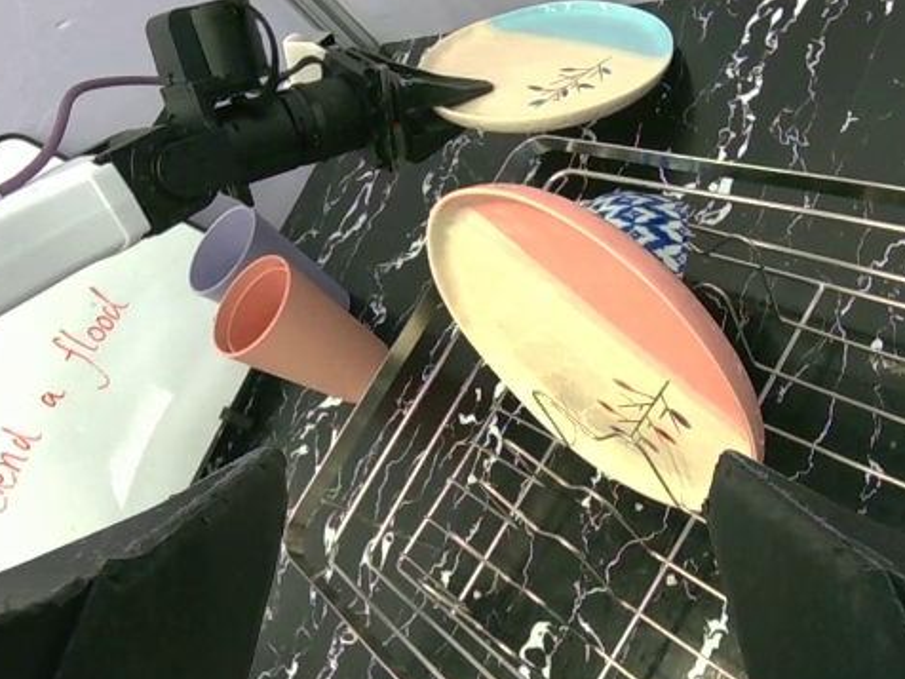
Input: From the camera's view, is the plate at (580, 320) positioned to the right of the gripper? Return JSON.
Output: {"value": true}
Input: What camera-frame translation would place the plate at (580, 320) exactly where the blue-white patterned bowl at (653, 219) is (left/right, up/down, forward/back)? (in centimetres) Positive means left and down and forward. Return JSON.
Output: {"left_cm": -4, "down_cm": -6, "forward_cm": 5}
